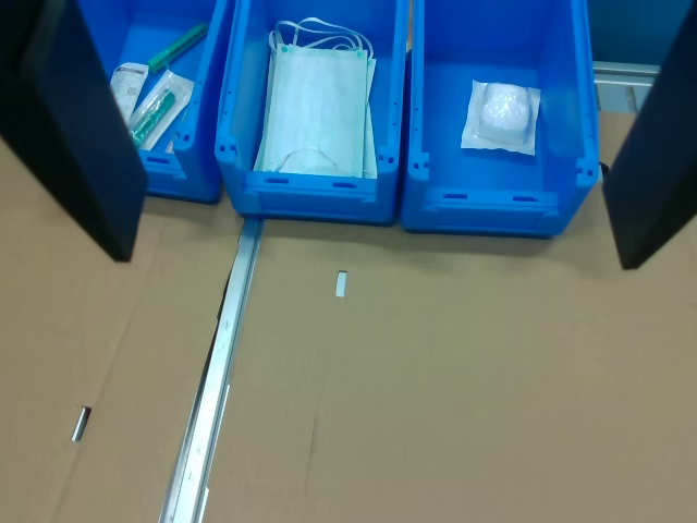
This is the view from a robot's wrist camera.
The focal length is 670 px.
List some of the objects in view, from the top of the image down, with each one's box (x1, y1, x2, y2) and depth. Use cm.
1. blue plastic bin: [401, 0, 599, 236], 67.9 cm
2. blue plastic bin: [80, 0, 234, 203], 57.2 cm
3. blue plastic bin: [216, 0, 408, 223], 69.2 cm
4. light green face mask: [255, 19, 377, 178], 66.6 cm
5. green plastic tube: [147, 23, 208, 73], 70.8 cm
6. white gauze packet: [110, 62, 149, 123], 68.5 cm
7. packaged green syringe: [129, 71, 194, 150], 68.4 cm
8. white gauze packet: [461, 81, 541, 156], 65.4 cm
9. metal rail: [159, 219, 262, 523], 49.9 cm

